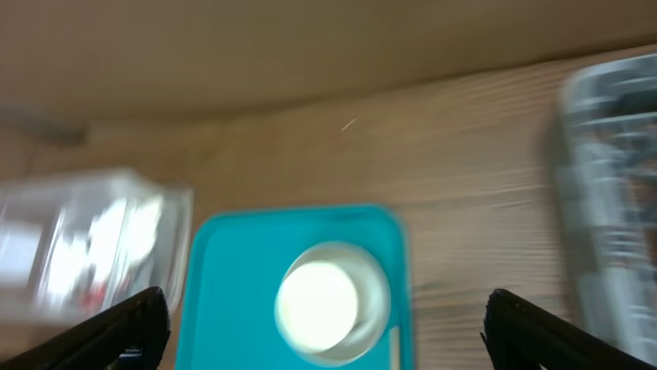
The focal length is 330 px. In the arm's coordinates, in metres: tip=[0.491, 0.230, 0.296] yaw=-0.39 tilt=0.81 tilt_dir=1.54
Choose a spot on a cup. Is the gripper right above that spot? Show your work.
Cup: pixel (319, 301)
Spot straight below the gripper: (422, 296)
Offset right in the image: about -0.086 m
Offset up in the image: about -0.005 m
Image right, in the arm's axes = (cos(yaw), sin(yaw)) = (cos(-0.39), sin(-0.39)) = (0.925, -0.380)
Image up, in the arm's axes = (-sin(yaw), cos(yaw)) = (0.380, 0.925)
Move = offset right * image right + offset up * image up = -0.086 * (0.925, -0.380) + (-0.005) * (0.380, 0.925) = (-0.081, 0.028) m
Goal = tip + move = (0.491, 0.230) + (-0.081, 0.028) = (0.410, 0.258) m
Distance to move = sqrt((-0.081)^2 + 0.028^2) = 0.086 m
Lined up (within 0.02 m)? 0.086 >= 0.02, so no
